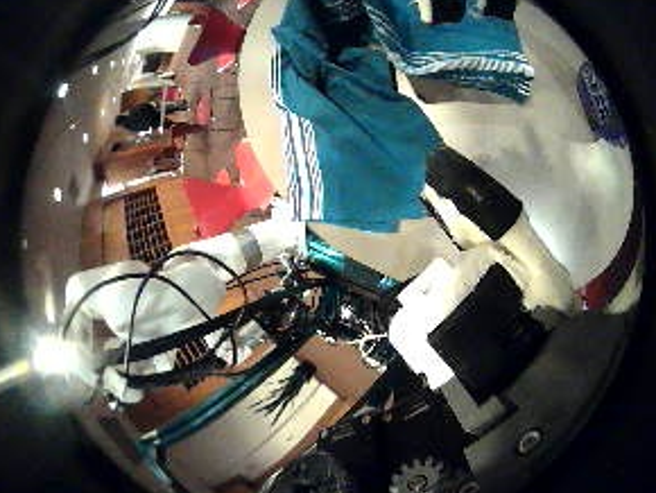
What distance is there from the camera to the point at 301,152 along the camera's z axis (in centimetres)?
26.0

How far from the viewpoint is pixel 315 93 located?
17.5cm

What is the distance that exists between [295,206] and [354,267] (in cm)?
19.1

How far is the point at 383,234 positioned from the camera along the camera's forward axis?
0.24 metres

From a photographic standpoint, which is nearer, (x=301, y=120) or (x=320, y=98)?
(x=320, y=98)

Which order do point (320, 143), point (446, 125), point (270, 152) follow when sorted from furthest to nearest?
1. point (270, 152)
2. point (320, 143)
3. point (446, 125)

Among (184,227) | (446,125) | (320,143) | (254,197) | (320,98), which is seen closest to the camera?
(446,125)

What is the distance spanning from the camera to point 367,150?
0.616ft

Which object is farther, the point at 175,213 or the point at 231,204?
the point at 175,213

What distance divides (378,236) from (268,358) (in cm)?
50.3

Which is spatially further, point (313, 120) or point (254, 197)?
point (254, 197)

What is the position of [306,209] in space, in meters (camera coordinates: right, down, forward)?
(-0.037, -0.063, 0.287)

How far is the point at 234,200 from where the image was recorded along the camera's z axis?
1.06m

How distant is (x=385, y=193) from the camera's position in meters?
0.21

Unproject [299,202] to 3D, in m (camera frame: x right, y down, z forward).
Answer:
(-0.049, -0.076, 0.290)

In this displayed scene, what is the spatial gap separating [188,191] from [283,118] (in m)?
1.00

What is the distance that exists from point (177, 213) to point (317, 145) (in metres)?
4.05

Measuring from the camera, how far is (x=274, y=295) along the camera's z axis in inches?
12.43

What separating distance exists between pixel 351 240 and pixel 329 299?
372mm

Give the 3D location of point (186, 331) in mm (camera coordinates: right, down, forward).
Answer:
(-178, 109, 166)

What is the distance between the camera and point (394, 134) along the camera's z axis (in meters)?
0.17

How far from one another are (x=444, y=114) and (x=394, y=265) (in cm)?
21.1

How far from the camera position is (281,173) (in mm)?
317
